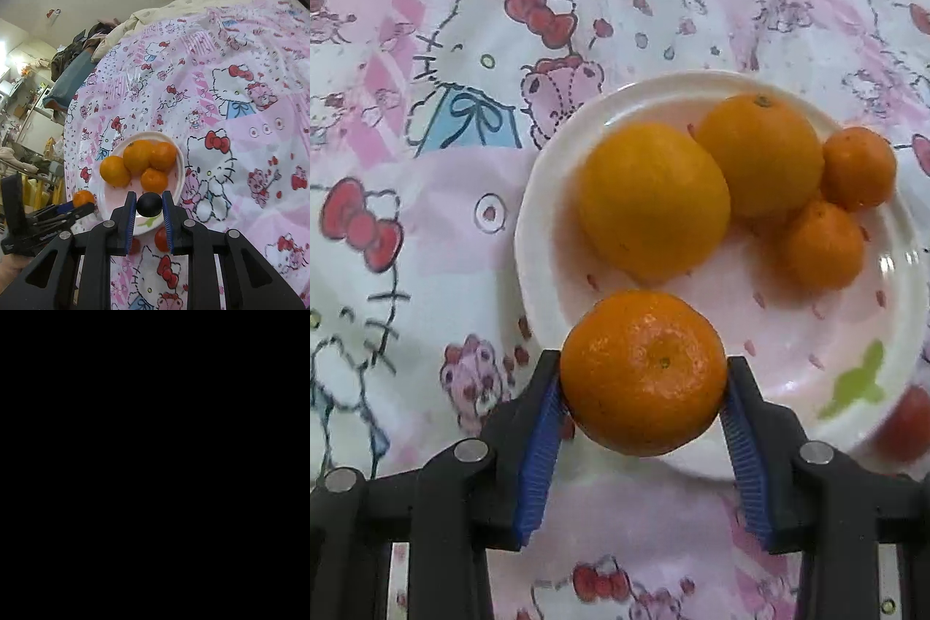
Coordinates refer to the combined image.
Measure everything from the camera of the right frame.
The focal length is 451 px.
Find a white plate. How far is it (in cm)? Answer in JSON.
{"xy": [903, 289], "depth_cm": 20.1}
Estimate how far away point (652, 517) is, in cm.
16.2
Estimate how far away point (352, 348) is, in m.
0.150
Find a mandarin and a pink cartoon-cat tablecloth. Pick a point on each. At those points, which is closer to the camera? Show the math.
Mandarin: pixel (644, 373), depth: about 9.8 cm
Pink cartoon-cat tablecloth: pixel (348, 150), depth: about 17.5 cm
Comparison: 9.8 < 17.5
Closer: mandarin
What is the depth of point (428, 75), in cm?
20.6
